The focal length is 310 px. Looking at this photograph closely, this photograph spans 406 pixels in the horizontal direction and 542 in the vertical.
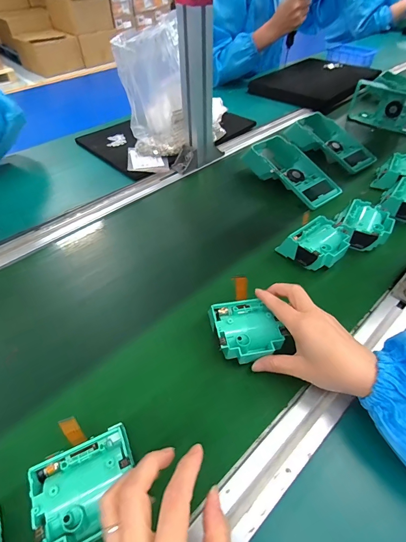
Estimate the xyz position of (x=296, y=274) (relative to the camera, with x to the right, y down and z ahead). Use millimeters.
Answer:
(132, 5, 442)

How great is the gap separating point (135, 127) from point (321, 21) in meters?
0.989

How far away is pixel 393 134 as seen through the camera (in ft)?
2.472

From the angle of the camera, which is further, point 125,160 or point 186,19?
point 125,160

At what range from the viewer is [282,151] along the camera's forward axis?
0.616 m

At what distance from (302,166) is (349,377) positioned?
44.0cm

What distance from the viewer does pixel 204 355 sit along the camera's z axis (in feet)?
1.157

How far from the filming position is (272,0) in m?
0.981

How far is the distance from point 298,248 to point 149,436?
289 mm

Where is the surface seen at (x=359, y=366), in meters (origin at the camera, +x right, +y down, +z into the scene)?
(0.137, 0.084, 0.275)

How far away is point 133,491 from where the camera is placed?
0.196 m

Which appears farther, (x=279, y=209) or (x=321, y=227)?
(x=279, y=209)

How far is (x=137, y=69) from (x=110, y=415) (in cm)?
54.4

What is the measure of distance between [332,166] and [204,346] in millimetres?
503

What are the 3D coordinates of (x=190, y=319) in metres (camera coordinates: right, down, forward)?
(-0.016, 0.062, 0.405)

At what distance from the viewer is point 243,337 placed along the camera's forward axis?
0.329m

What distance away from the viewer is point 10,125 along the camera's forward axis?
580 mm

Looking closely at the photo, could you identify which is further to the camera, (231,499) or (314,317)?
(314,317)

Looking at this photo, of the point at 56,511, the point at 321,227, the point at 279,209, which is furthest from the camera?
the point at 279,209

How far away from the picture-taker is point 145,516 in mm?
190

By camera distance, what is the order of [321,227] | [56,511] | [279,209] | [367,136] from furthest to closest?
[367,136] > [279,209] > [321,227] > [56,511]

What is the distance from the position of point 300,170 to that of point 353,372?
1.410 feet

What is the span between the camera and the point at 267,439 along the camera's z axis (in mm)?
293
